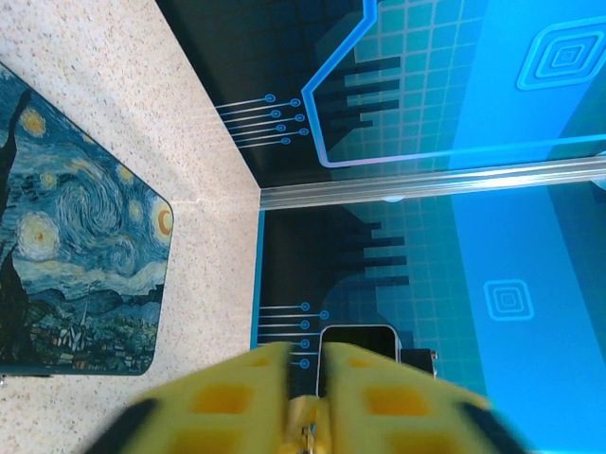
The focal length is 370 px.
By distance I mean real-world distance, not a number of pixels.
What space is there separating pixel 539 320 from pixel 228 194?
59.4 centimetres

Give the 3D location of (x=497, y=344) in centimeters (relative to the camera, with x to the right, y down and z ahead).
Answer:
(34.7, 21.1, 65.1)

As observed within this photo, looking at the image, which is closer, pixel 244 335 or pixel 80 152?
pixel 80 152

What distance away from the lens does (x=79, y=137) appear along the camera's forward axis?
0.669 feet

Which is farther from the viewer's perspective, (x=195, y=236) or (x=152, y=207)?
(x=195, y=236)

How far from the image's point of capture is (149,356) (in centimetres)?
25.2

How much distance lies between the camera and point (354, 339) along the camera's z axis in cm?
20.3

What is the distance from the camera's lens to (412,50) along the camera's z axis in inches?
20.91

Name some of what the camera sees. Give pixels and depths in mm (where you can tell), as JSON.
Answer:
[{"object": "key", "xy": [309, 437], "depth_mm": 94}, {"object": "box", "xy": [76, 246], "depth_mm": 196}, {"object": "dark phone-like rectangle", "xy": [358, 340]}]

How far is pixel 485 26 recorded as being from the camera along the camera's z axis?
49.7 cm

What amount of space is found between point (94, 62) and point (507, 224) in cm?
74.1

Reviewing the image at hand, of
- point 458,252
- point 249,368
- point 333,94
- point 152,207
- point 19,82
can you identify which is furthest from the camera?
point 458,252

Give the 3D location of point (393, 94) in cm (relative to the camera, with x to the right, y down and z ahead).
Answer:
(14.9, -21.8, 60.5)

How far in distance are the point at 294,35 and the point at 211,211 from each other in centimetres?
27.7

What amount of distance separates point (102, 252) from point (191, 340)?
0.910 feet

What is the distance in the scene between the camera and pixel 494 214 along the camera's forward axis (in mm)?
754

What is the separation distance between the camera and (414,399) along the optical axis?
0.069 m

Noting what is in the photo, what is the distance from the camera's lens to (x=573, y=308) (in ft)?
2.129
